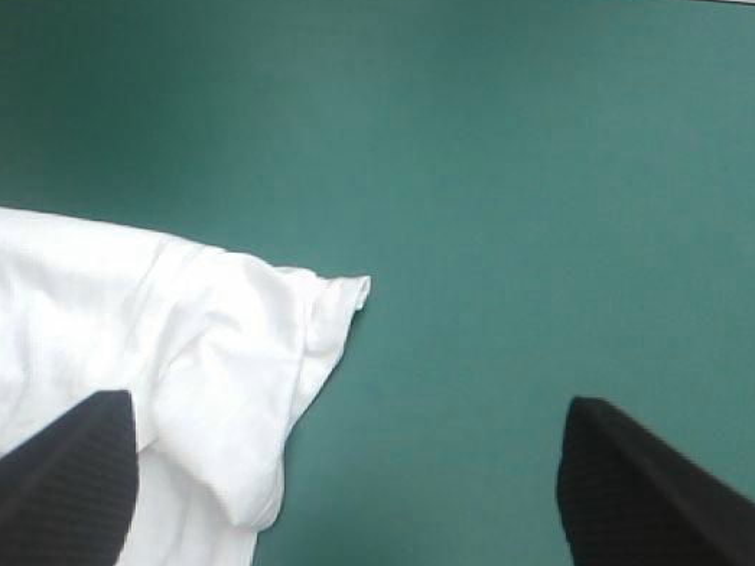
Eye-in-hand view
For the fingertips to be even with the fabric at (x=18, y=312), the arm must advance 0.263 m.
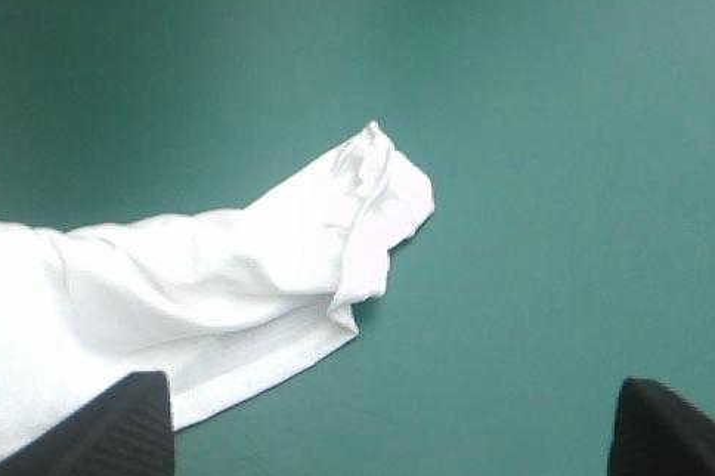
For the fingertips to be even with the fabric at (x=225, y=299), the arm must advance 0.265 m.
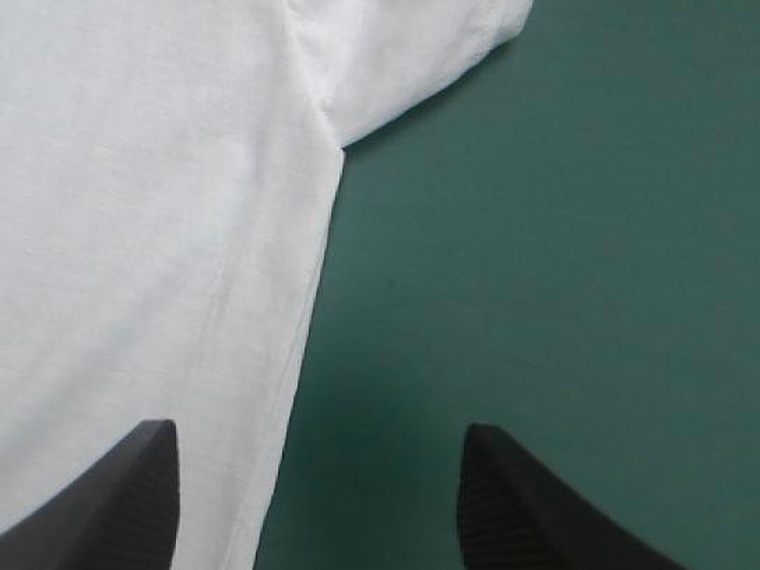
For the fingertips to be even with the T-shirt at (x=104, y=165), the arm must advance 0.149 m.
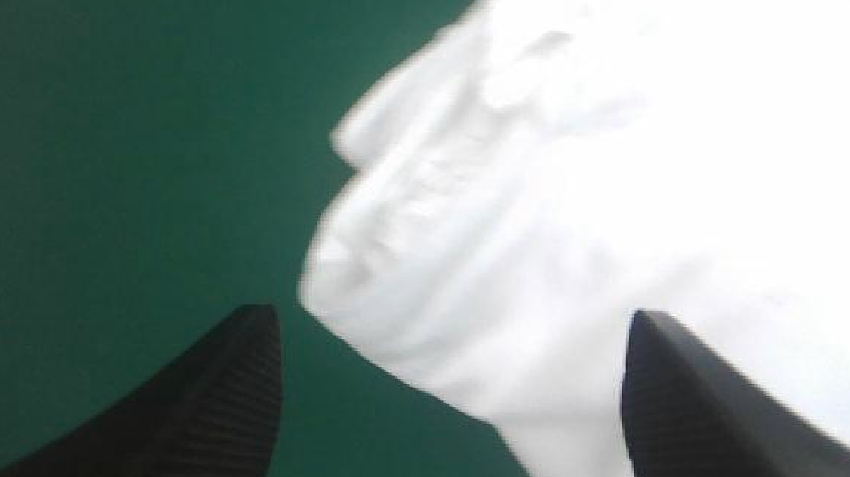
For the fingertips to be even with the fabric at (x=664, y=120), the arm must advance 0.133 m.
